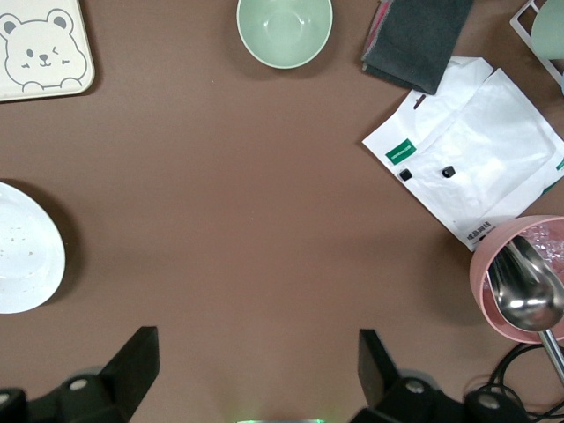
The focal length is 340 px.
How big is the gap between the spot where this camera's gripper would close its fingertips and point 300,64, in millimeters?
379

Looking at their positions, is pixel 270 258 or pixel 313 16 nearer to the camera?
pixel 313 16

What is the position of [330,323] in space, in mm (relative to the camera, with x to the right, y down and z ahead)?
(82, 195, 600)

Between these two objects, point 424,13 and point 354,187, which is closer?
point 424,13

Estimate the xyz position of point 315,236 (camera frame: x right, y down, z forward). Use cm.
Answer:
(5.0, 3.9, 55.6)

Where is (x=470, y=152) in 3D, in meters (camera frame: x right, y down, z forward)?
(0.277, -0.089, 0.505)

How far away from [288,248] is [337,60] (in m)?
0.294

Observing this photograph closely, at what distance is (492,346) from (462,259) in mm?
190

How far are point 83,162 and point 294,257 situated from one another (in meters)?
0.363

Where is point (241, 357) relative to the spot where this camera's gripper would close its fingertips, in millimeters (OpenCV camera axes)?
(-68, 203, 454)

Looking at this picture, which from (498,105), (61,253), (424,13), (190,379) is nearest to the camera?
(424,13)

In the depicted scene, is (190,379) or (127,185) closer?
(127,185)

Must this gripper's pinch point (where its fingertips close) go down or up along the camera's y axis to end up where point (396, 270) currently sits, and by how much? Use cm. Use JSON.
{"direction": "down", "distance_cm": 3.6}

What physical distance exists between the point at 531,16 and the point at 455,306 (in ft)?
1.490

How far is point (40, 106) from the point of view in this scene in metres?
0.499

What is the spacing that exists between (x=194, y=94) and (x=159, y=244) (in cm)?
24.4

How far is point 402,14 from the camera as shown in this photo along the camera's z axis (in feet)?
1.450

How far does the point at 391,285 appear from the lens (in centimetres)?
58.1

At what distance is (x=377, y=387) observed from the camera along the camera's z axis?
11.8cm

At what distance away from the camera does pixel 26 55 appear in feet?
1.563

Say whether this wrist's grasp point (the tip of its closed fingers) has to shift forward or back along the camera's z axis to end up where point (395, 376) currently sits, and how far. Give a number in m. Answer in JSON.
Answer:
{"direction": "back", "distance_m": 0.050}

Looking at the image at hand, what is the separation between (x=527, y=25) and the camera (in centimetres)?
47.1

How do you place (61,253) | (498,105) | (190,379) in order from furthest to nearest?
(190,379)
(61,253)
(498,105)

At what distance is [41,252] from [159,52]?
14.78 inches

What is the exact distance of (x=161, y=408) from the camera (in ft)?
2.125

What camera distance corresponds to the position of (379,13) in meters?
0.459

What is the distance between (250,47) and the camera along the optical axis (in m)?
0.442
